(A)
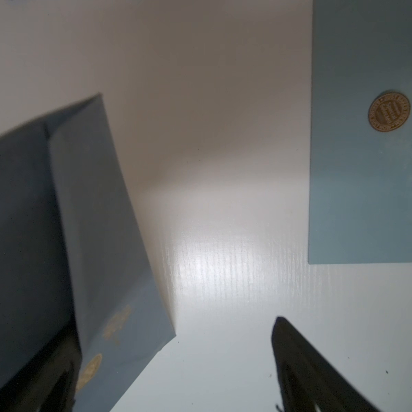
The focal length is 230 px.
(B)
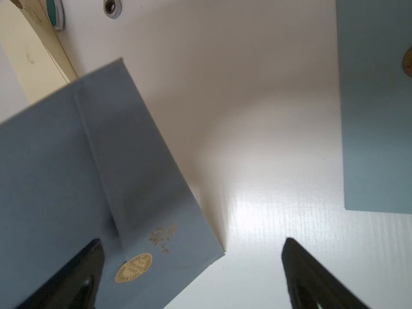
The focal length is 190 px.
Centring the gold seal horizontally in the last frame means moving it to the right.
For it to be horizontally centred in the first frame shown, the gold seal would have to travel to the left.
